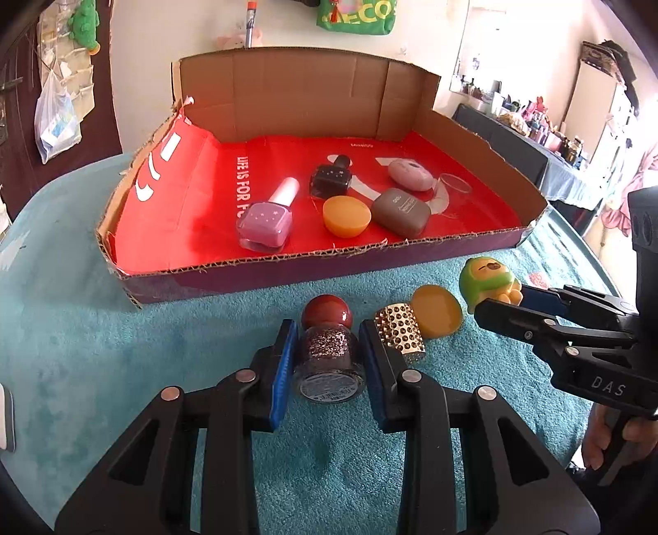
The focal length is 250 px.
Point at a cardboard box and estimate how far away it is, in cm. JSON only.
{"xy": [252, 93], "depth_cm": 26.4}
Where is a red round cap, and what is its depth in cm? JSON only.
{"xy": [323, 309], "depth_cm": 11.7}
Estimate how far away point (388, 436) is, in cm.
10.4
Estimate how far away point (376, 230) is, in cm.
20.6
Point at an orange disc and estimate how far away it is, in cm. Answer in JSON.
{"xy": [439, 316], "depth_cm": 14.1}
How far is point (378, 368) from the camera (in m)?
0.082
